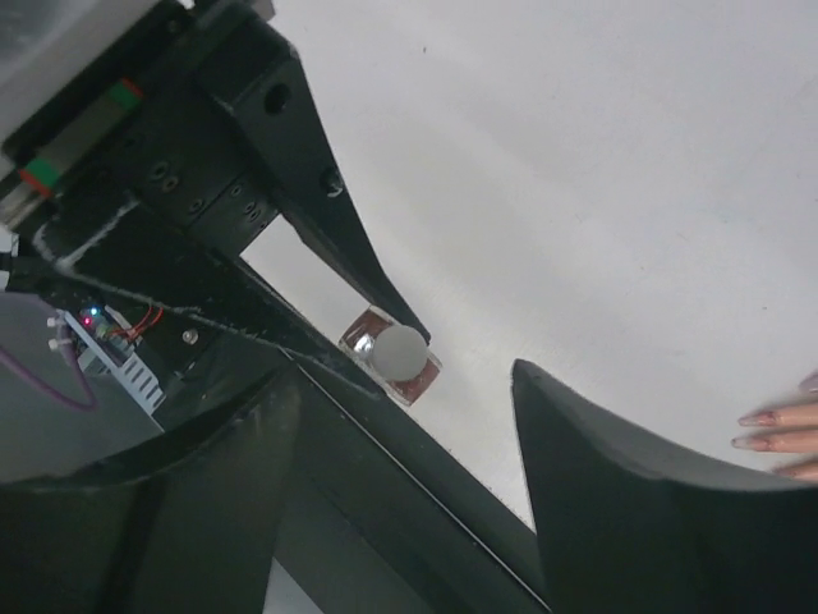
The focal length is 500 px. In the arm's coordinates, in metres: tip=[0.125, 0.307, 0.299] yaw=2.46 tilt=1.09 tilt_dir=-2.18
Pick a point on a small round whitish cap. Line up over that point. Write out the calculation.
Small round whitish cap: pixel (399, 357)
Going straight down, the gripper lands at: (415, 377)
Error right in the image ≈ -0.006 m
Error up in the image ≈ 0.007 m
Image right, in the arm's axes = (cos(yaw), sin(yaw)) = (cos(2.46), sin(2.46)) = (-0.777, 0.630)
Image up, in the arm's axes = (-sin(yaw), cos(yaw)) = (-0.630, -0.777)
Move = error right × image right + error up × image up = -0.006 × (-0.777, 0.630) + 0.007 × (-0.630, -0.777) = (0.000, -0.009) m
Goal = tip + move = (0.125, 0.307) + (0.000, -0.009) = (0.125, 0.298) m
Distance to move = √(0.000² + (-0.009)²) = 0.009 m
Lined up before moving (within 0.02 m)? 0.009 < 0.02, so yes
